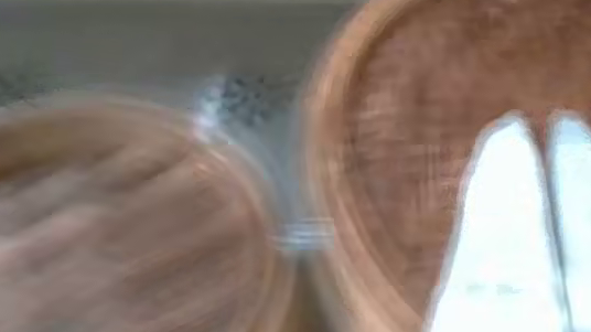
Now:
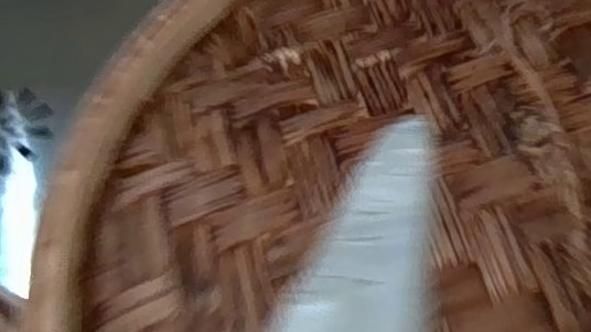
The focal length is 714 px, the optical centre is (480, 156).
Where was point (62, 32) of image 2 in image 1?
[317, 43]
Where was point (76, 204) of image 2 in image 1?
[348, 67]
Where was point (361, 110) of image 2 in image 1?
[541, 67]
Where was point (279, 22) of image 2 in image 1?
[501, 3]
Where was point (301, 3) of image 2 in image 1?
out of view
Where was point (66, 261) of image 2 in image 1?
[333, 96]
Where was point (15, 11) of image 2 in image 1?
[290, 21]
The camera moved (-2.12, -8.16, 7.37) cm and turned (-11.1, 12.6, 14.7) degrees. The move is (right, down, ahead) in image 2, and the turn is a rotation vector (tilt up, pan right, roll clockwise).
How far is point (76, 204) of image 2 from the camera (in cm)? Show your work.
Match in image 1: (348, 67)
Lens distortion: small
Corrected for the turn = (348, 67) rotated by (11.1, -12.6, -14.7) degrees = (128, -27)
Parallax in y = -27 - 204 = -231 px
Pixels from centre = -27 - 156 = -183 px
Depth = (focal length * move down - pixels from centre * move ahead) / parallax = (714 * (-8.16) - (-183) * 7.37) / (-231) = (-5826.24 - (-1348.71)) / (-231) = -4477.53 / (-231) = 19.4 cm
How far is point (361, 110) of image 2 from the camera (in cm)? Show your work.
Match in image 1: (541, 67)
Lens distortion: small
Corrected for the turn = (541, 67) rotated by (11.1, -12.6, -14.7) degrees = (339, -72)
Parallax in y = -72 - 110 = -182 px
Pixels from centre = -72 - 156 = -228 px
Depth = (focal length * move down - pixels from centre * move ahead) / parallax = (714 * (-8.16) - (-228) * 7.37) / (-182) = (-5826.24 - (-1680.36)) / (-182) = -4145.88 / (-182) = 22.8 cm
